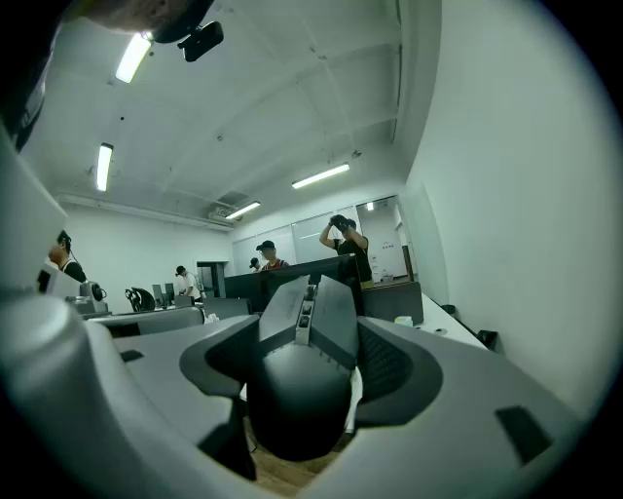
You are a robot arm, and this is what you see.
**Question:** What's the z-distance of the spot at pixel [423, 183] from the camera? In cm, please. Return JSON.
**Answer:** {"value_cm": 176}

**Question:** At which pixel can you see a black mouse, and how far away, in cm? Return JSON.
**Answer:** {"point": [302, 375], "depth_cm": 6}

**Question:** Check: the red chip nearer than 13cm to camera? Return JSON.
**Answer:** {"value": null}

